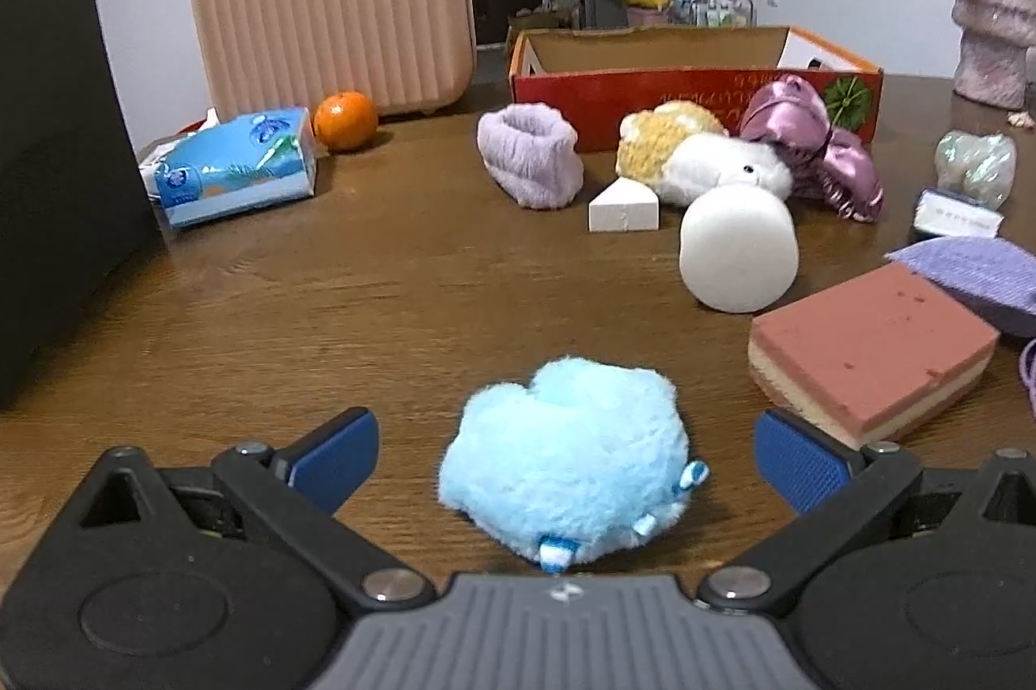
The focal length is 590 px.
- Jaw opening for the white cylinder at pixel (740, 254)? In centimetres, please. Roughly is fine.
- 6 cm
